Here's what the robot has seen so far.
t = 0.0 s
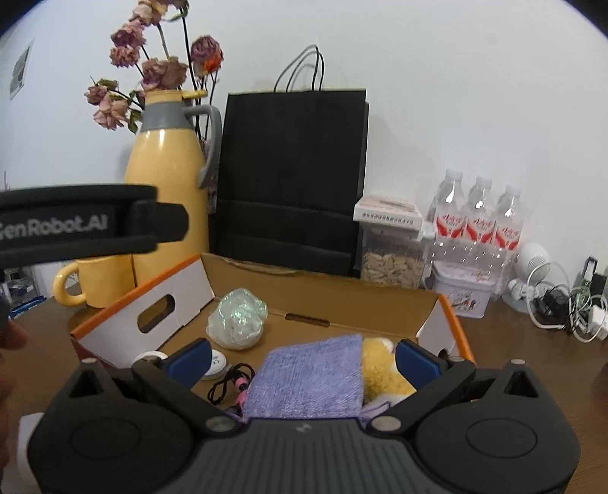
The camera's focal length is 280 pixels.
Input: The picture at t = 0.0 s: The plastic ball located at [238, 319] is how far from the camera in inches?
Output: about 11.0in
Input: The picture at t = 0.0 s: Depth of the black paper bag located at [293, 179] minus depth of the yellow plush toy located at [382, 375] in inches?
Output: about 9.2in
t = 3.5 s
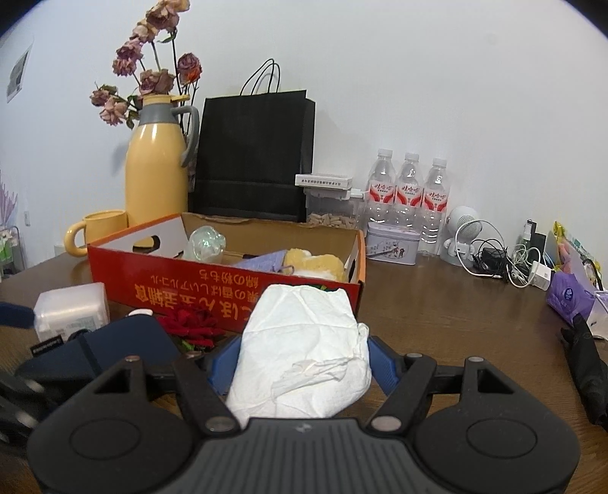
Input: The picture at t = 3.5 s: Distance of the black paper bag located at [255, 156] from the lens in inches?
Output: about 22.0in
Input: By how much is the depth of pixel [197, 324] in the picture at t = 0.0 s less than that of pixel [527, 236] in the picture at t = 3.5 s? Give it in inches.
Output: 7.6in
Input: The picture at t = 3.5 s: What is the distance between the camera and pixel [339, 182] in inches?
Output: about 19.3in
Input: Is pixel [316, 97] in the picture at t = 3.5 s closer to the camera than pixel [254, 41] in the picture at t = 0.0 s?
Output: no
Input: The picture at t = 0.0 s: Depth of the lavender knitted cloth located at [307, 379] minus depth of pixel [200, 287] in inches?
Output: about -6.2in
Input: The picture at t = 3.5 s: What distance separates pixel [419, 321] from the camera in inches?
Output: about 12.9in
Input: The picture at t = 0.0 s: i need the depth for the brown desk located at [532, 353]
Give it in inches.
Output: about 12.2in
